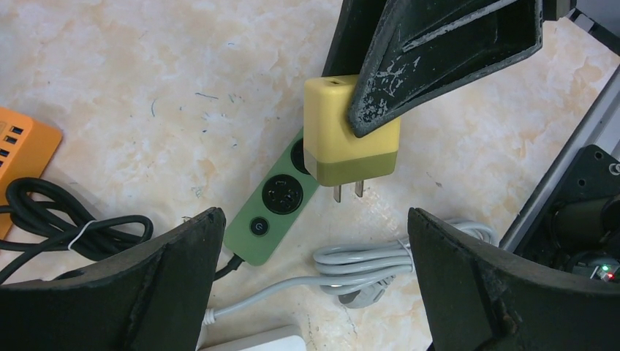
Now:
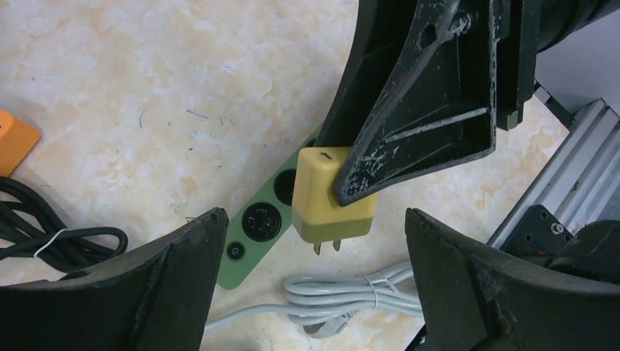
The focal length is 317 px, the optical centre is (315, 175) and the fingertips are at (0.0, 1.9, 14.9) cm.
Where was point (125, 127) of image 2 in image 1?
[139, 118]
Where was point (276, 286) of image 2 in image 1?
[305, 259]
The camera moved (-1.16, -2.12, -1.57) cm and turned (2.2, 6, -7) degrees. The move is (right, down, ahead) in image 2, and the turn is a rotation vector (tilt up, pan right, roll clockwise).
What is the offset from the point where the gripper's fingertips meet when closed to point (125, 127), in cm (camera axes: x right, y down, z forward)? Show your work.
In image 1: (139, 118)
Lens distortion: small
Without the rotation = (139, 118) rotated by (-2.2, -6, 7) degrees = (103, 103)
Parallax in y = 103 - 127 = -24 px
Pixels from centre = 103 - 175 = -72 px
Depth = (focal length * move down - pixels from centre * move ahead) / parallax = (317 * (-2.12) - (-72) * (-1.57)) / (-24) = (-672.04 - 113.04) / (-24) = -785.08 / (-24) = 32.7 cm
Right of the camera: about -19.8 cm
Down from the camera: about -5.0 cm
From the fingertips = (right, down, depth) - fingertips = (-19.8, -5.0, 32.7) - (0.0, 1.9, 14.9) = (-19.8, -6.9, 17.8) cm
Would the fingertips close on that exact spot? no
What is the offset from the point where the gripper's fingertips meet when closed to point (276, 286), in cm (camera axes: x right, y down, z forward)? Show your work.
In image 1: (305, 259)
Lens distortion: small
Without the rotation = (305, 259) rotated by (-2.2, -6, 7) degrees = (260, 269)
Parallax in y = 269 - 286 = -17 px
Pixels from centre = 269 - 175 = 94 px
Depth = (focal length * move down - pixels from centre * move ahead) / parallax = (317 * (-2.12) - 94 * (-1.57)) / (-17) = (-672.04 - (-147.58)) / (-17) = -524.46 / (-17) = 30.9 cm
Right of the camera = (x - centre x) * depth / focal length = (276 - 315) * 30.9 / 317 = -3.8 cm
Down from the camera = (y - centre y) * depth / focal length = (286 - 175) * 30.9 / 317 = 10.8 cm
From the fingertips = (right, down, depth) - fingertips = (-3.8, 10.8, 30.9) - (0.0, 1.9, 14.9) = (-3.8, 8.9, 16.0) cm
Would the fingertips close on that exact spot? no
